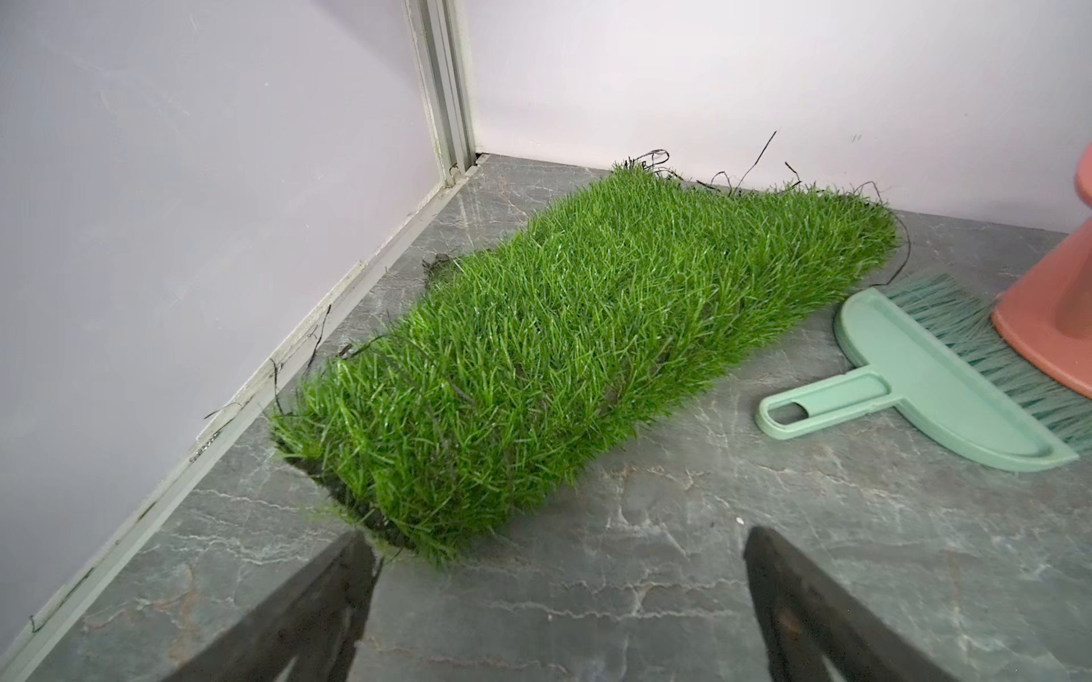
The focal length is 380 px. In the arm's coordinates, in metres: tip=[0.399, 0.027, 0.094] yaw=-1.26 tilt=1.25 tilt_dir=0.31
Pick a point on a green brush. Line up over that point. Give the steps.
Green brush: pixel (938, 367)
Spot straight below the gripper: (552, 623)
Offset right in the picture ≈ 0.221 m
Offset up in the picture ≈ 0.108 m
Picture right, in the arm's axes = (cos(yaw), sin(yaw)) = (cos(-1.26), sin(-1.26)) = (0.306, -0.952)
Picture up, in the arm's axes = (-sin(yaw), cos(yaw)) = (0.952, 0.306)
Move = offset right × picture right + offset up × picture up = 0.221 × (0.306, -0.952) + 0.108 × (0.952, 0.306) = (0.170, -0.177) m
Target = tip + move = (0.399, 0.027) + (0.170, -0.177) = (0.569, -0.150) m
Distance to move = √(0.170² + (-0.177)²) = 0.245 m
Already lined up (within 0.02 m)? 0.245 ≥ 0.02, so no
